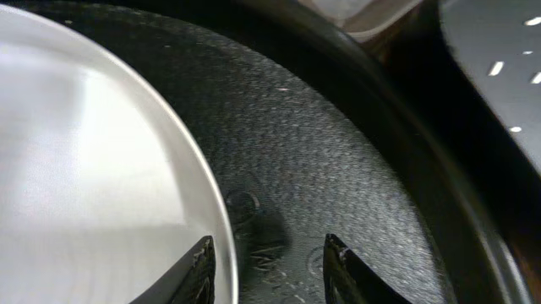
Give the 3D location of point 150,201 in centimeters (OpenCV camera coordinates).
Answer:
(-4.8, 1.9, 10.8)

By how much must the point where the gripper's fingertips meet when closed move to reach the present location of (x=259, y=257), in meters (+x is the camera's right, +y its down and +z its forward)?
(-0.004, 0.010, 0.020)

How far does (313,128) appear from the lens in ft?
0.383

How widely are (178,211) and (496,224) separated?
121 millimetres

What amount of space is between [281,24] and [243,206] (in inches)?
2.89

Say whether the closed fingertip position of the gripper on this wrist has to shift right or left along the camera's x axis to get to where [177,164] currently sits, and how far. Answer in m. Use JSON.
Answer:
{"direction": "left", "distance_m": 0.036}

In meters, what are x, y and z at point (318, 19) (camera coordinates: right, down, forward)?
(0.017, -0.049, 0.101)

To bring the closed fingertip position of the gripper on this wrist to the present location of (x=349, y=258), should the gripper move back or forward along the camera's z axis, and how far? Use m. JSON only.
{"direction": "back", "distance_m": 0.022}

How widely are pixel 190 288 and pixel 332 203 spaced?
0.069 metres

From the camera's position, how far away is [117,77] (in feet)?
0.351

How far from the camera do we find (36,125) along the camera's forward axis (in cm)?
10.7

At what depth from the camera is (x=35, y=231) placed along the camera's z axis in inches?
4.17

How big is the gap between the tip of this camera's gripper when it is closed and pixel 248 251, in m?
0.023

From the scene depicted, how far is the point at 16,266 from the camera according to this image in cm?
10.7

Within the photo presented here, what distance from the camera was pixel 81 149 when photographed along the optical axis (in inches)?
4.23

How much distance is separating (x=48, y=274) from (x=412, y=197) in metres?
0.151

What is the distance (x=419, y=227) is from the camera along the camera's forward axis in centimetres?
11.9

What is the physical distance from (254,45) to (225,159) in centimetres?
4.8

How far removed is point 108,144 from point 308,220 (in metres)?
0.087

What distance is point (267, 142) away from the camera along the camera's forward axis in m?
0.116

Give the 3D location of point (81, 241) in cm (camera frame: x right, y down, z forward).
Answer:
(-7.5, 3.5, 10.7)

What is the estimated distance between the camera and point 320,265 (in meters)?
0.116
